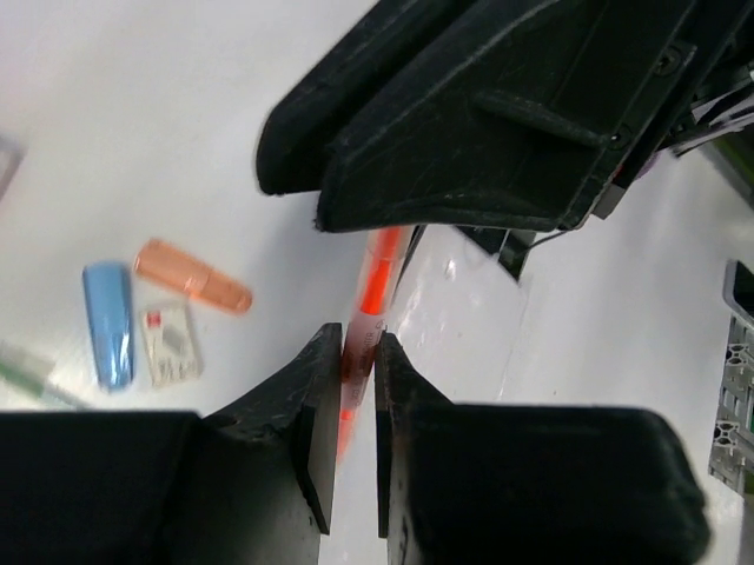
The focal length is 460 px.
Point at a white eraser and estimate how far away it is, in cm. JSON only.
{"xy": [171, 344], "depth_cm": 31.9}
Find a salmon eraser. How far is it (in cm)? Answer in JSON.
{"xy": [191, 277], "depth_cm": 33.7}
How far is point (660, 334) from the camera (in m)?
0.600
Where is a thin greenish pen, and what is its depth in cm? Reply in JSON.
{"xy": [30, 377], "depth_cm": 29.1}
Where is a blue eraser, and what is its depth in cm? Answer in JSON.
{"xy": [110, 324], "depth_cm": 30.6}
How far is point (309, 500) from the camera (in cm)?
8.6
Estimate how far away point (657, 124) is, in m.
0.119
